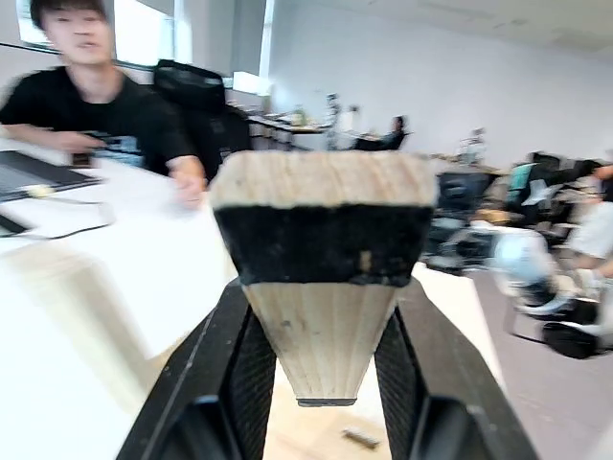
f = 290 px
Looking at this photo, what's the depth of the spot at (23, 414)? Estimated at 26.9 centimetres.
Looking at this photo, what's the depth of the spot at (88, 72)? Estimated at 83.6 centimetres.
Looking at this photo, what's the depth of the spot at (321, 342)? Estimated at 7.2 centimetres.
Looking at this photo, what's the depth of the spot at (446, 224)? Estimated at 29.4 centimetres.
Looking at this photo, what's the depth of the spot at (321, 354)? Estimated at 7.7 centimetres.
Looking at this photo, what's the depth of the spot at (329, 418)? Estimated at 31.2 centimetres.
